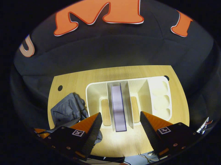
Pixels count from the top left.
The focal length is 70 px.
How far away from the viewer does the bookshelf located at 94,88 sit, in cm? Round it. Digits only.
31

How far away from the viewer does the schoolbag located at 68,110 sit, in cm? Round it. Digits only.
34

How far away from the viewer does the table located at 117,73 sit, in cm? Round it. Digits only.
52

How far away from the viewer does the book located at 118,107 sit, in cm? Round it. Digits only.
19

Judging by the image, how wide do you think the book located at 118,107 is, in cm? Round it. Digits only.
3

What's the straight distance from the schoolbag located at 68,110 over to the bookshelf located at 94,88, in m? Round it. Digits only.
0.25

